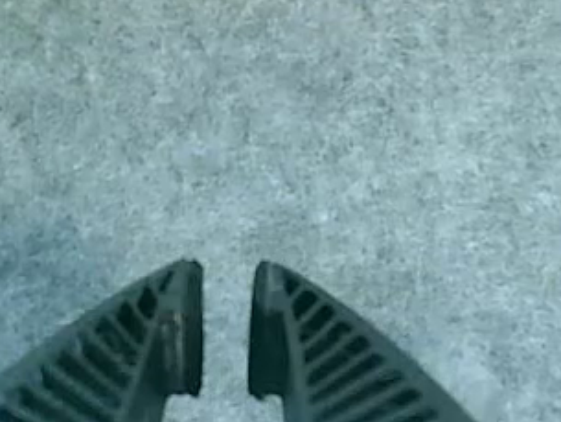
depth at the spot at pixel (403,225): 0.21 m
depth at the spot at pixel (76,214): 0.21 m
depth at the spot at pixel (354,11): 0.23 m
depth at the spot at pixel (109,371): 0.11 m
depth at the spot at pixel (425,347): 0.20 m
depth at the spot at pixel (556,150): 0.22 m
